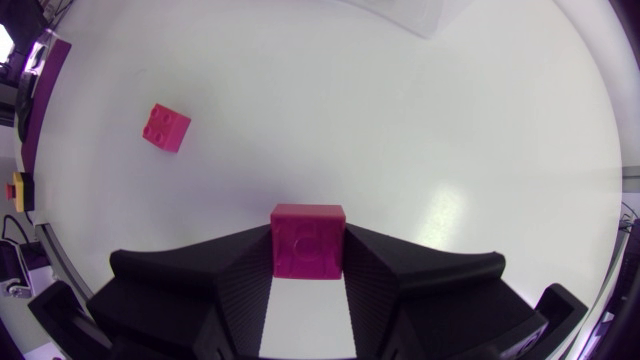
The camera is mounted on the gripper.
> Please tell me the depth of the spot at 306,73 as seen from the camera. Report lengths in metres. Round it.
0.16
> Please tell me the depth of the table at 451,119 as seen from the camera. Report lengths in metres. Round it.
0.16
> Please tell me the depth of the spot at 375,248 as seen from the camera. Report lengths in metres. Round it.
0.06
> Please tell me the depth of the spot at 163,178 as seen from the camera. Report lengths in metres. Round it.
0.17
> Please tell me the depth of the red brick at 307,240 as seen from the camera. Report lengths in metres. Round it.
0.09
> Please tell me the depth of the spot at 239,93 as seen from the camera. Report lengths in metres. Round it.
0.17
